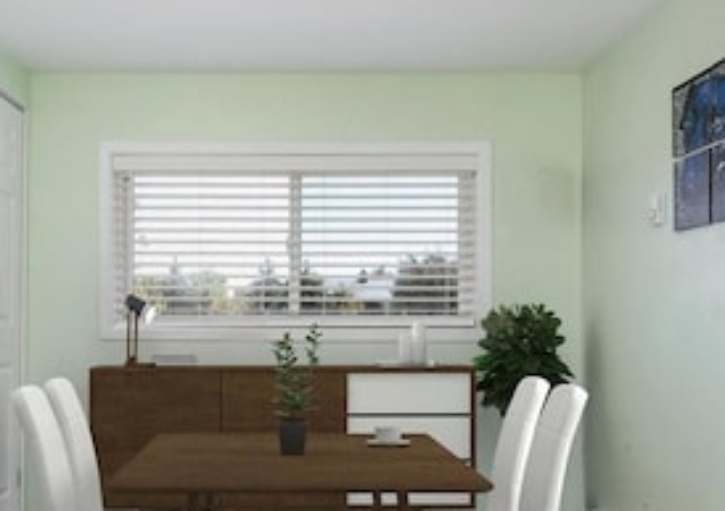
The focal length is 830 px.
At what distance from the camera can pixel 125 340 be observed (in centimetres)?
459

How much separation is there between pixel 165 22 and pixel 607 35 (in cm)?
217

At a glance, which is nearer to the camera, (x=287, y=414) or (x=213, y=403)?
(x=287, y=414)

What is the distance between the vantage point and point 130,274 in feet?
15.4

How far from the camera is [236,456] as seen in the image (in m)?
2.53

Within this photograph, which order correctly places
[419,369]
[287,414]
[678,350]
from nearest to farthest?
1. [287,414]
2. [678,350]
3. [419,369]

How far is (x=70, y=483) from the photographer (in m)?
2.41

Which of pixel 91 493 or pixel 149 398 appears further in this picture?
pixel 149 398

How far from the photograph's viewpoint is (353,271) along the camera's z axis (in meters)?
4.84

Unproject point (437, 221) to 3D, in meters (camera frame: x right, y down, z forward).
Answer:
(0.42, -0.20, 4.90)

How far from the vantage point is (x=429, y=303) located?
487cm

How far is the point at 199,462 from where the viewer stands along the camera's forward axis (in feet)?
7.93

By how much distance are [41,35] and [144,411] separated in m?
1.94

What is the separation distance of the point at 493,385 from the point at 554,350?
40 cm

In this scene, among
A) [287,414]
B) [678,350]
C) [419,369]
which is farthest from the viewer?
[419,369]

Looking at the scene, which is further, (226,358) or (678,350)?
(226,358)

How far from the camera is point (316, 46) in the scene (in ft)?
14.1

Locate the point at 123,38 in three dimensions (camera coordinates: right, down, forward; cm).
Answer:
(-120, -108, 407)

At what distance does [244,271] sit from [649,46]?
7.81 ft

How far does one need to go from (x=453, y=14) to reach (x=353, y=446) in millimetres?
2099

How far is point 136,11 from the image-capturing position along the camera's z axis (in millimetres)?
3708

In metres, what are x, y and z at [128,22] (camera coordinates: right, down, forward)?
(-1.11, -1.09, 3.84)

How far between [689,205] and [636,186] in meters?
0.64
